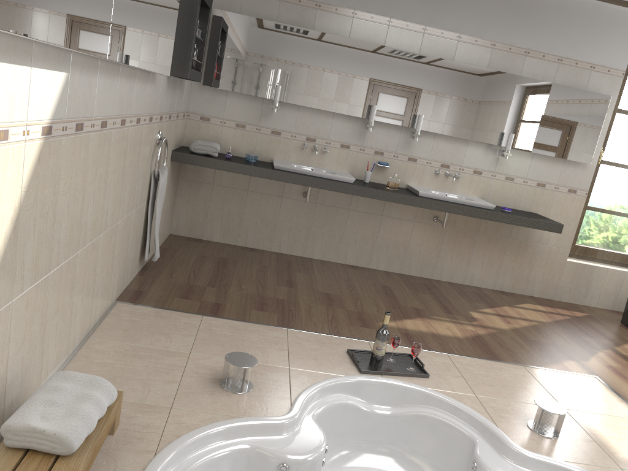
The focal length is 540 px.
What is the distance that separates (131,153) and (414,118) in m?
2.55

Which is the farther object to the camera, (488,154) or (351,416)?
(488,154)

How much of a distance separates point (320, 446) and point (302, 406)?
21cm

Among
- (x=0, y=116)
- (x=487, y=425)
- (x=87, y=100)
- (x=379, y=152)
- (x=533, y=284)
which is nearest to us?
(x=0, y=116)

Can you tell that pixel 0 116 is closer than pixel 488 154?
Yes

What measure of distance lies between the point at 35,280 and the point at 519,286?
4.35 metres

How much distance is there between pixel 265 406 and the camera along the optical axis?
236cm

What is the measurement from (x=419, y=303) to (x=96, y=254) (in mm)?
2511

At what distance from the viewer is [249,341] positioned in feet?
9.70

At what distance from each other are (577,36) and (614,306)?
8.33 ft

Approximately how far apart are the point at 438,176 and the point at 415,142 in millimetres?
372

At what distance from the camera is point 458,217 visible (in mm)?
4921

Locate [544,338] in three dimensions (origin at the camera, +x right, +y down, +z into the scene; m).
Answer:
(1.70, 0.76, 4.01)

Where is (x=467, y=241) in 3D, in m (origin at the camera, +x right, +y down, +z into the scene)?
(1.41, 0.05, 4.98)

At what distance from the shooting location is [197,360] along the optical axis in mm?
2635

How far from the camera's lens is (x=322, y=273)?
14.8 ft

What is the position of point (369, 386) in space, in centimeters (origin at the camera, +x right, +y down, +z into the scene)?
(28, 77, 277)

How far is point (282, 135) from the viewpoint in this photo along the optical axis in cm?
464

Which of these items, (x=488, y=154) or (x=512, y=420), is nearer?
(x=512, y=420)

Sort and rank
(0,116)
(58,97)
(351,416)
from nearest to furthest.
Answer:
(0,116) → (58,97) → (351,416)

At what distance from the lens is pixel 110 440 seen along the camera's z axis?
194 cm

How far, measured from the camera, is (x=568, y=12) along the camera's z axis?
4575 mm

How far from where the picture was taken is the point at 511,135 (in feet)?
15.0
